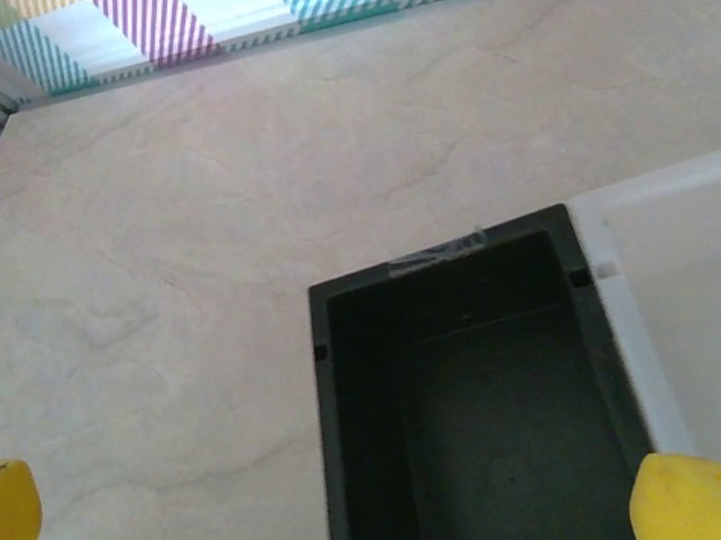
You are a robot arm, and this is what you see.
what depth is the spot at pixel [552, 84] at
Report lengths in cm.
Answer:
About 36.5 cm from the camera.
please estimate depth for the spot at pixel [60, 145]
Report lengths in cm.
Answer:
Somewhere near 58.2 cm.
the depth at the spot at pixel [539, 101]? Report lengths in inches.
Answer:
The depth is 14.3 in.
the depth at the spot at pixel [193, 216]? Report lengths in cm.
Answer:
Maybe 45.4 cm.
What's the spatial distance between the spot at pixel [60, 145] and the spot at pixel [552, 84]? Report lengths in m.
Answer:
Just about 0.472 m.
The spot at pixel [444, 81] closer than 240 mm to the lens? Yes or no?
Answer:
no
